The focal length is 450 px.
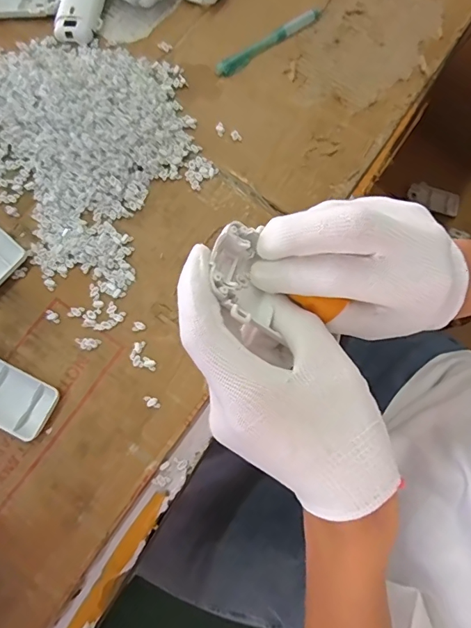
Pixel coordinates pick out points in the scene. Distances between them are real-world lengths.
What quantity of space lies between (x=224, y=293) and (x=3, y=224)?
284mm

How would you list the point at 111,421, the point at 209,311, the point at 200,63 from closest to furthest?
1. the point at 209,311
2. the point at 111,421
3. the point at 200,63

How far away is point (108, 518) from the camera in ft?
1.156

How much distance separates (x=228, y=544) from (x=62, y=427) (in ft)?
0.802

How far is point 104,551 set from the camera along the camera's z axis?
349mm

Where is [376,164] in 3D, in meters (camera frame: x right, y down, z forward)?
(0.136, -0.144, 0.431)

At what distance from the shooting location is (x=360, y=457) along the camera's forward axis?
0.211 m

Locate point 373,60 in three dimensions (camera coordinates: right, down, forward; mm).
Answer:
(141, -260, 456)

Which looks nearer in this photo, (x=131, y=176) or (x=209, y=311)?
(x=209, y=311)

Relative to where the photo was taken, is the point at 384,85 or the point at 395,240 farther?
the point at 384,85

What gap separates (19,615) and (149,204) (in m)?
0.338

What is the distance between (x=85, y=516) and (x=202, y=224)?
259 mm

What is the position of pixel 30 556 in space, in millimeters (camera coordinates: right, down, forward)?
(-155, 183, 339)

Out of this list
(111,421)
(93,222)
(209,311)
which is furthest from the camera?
(93,222)

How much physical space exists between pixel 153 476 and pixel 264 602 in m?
0.226

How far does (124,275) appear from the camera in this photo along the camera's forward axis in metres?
0.392

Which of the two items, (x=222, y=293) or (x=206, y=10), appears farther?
(x=206, y=10)

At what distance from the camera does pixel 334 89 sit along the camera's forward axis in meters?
0.442

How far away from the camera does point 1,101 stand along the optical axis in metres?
0.418

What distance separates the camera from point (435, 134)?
80.5cm

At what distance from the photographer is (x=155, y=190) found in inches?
16.09

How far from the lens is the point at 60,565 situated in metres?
0.338

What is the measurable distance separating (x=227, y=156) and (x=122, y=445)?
0.275 metres
